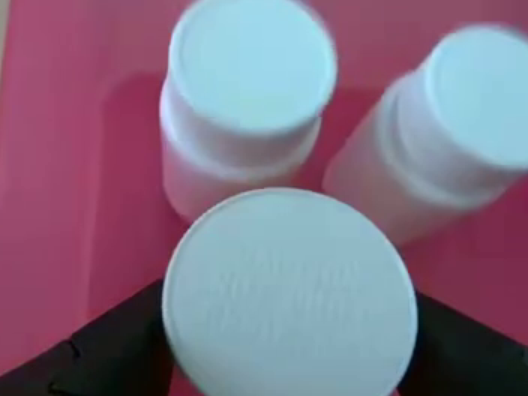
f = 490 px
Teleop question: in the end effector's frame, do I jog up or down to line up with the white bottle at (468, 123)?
up
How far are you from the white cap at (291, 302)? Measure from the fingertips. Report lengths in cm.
about 2.9 centimetres
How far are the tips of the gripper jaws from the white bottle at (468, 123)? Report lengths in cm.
about 5.8 centimetres
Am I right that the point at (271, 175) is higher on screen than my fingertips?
yes
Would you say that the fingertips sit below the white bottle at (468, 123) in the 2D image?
yes
